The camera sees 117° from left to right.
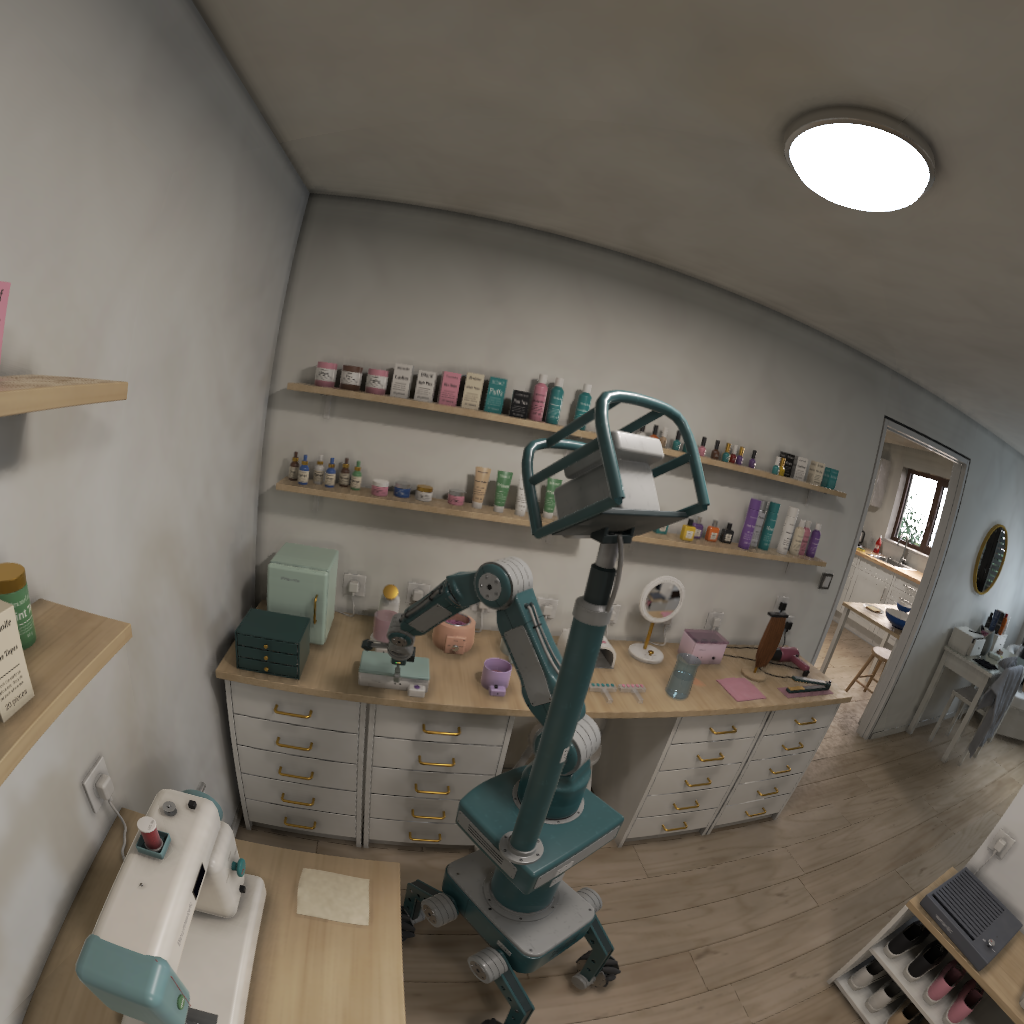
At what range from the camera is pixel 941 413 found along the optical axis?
2095 mm

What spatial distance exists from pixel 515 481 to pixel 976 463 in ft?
9.98

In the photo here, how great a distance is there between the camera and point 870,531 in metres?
5.28

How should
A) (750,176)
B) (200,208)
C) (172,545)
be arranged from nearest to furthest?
1. (200,208)
2. (750,176)
3. (172,545)

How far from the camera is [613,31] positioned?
50.5 cm

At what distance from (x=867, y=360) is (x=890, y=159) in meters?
1.80

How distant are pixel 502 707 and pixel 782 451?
156.1cm

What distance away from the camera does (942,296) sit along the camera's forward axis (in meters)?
0.99

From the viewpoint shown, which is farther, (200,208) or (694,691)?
(694,691)

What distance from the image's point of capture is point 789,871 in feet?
5.24

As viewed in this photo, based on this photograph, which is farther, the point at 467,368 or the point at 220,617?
the point at 467,368

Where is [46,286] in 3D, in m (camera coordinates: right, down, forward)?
(-0.610, -0.296, 0.407)

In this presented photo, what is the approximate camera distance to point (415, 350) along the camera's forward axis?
1616 mm

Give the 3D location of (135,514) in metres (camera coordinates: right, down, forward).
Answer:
(-0.736, 0.005, 0.790)

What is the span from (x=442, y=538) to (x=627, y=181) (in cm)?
130.8

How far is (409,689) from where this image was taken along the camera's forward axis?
1.38 m

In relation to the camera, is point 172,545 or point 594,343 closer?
point 172,545

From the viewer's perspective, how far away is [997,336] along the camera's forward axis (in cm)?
101.3

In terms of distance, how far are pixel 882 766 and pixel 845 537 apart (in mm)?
1725

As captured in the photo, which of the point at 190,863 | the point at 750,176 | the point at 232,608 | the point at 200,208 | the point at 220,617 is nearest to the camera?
the point at 190,863

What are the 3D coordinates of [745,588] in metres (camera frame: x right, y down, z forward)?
(1.059, 0.347, 2.092)

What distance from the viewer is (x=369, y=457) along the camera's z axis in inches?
66.17

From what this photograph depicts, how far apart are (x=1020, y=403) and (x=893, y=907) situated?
239.6cm
